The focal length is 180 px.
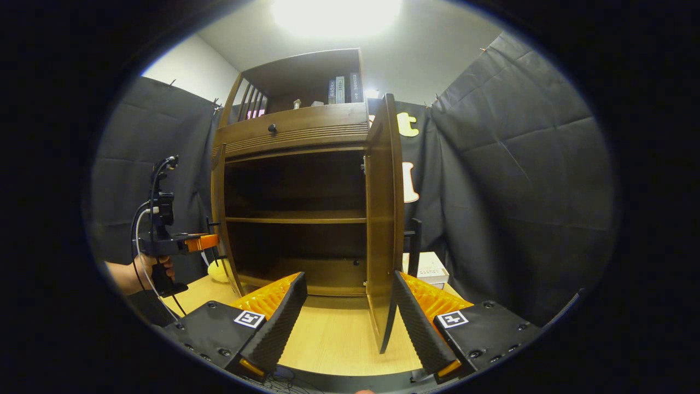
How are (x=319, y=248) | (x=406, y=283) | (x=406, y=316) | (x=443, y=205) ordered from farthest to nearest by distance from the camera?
1. (x=443, y=205)
2. (x=319, y=248)
3. (x=406, y=283)
4. (x=406, y=316)

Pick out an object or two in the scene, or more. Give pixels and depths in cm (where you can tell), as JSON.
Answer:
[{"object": "wooden shoe cabinet", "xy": [295, 131], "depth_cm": 45.7}, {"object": "shelf", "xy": [295, 220], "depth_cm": 47.7}, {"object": "white box", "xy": [429, 268], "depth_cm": 61.9}, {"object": "table", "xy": [328, 339]}]

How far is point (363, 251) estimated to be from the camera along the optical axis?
0.864 m

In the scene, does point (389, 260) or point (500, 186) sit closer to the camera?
point (389, 260)

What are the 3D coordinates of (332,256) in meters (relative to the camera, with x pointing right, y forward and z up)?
(-0.100, 0.869, -0.329)

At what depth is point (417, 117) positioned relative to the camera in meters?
1.226

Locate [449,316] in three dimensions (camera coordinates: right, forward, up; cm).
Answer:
(5.0, 6.1, -6.7)

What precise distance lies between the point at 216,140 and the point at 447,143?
130.2cm

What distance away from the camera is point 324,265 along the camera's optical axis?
76.3 cm

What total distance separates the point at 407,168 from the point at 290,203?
0.853 m

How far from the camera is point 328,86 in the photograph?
1.965 feet

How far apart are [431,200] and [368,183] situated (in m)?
0.905

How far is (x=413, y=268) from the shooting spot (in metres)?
0.217

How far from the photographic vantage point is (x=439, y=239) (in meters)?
1.119

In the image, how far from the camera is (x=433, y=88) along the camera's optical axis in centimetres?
113.4

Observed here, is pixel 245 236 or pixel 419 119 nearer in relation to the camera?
pixel 245 236

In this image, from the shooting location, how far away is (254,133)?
45.8 cm

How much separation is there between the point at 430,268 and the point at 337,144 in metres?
0.635
